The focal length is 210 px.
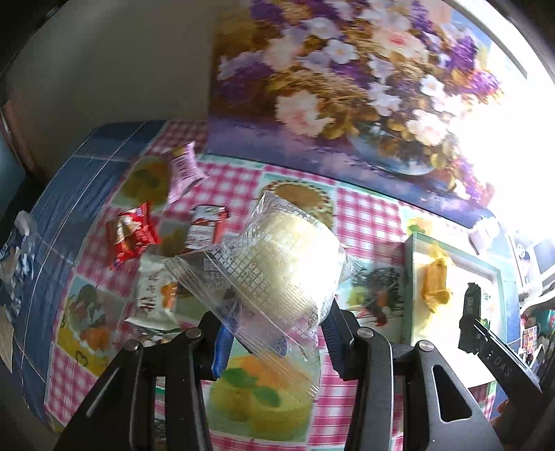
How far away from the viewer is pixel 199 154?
34.8cm

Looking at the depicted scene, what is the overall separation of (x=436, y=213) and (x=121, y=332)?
1.830 ft

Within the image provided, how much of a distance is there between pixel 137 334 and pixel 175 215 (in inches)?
6.68

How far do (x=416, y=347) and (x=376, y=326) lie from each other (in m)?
0.192

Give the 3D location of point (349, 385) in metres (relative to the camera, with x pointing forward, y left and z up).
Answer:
(0.190, -0.083, -0.168)

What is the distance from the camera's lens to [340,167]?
32.8cm

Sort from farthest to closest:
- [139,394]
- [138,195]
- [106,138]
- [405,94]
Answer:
[106,138] → [138,195] → [405,94] → [139,394]

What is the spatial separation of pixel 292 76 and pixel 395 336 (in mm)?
379

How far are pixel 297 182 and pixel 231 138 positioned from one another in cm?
13.3

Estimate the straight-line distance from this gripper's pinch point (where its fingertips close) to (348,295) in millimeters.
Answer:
151

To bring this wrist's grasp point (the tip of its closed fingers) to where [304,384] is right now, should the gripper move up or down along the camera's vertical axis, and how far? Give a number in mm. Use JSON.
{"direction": "down", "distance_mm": 39}

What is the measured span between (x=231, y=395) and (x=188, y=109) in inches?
20.43

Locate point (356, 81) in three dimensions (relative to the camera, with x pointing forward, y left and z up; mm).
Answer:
(225, -113, 220)

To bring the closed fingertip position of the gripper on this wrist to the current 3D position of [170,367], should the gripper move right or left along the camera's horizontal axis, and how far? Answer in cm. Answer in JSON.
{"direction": "left", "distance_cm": 3.5}

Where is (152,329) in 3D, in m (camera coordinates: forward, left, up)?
(0.191, 0.137, -0.101)

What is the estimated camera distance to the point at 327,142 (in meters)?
0.302

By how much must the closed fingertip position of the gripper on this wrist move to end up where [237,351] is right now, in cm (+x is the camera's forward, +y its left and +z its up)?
(7.2, 4.1, -8.7)

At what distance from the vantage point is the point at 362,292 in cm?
25.0

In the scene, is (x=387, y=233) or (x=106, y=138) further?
(x=106, y=138)

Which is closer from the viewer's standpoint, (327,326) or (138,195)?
(327,326)

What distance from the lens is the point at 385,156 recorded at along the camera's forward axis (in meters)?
0.295

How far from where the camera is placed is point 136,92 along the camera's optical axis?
34.1 centimetres

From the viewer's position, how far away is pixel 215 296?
89 millimetres

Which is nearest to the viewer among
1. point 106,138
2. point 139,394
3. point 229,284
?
point 139,394

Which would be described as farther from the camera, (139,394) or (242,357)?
(242,357)

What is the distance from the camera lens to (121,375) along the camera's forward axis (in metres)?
0.047

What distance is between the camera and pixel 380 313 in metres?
0.238
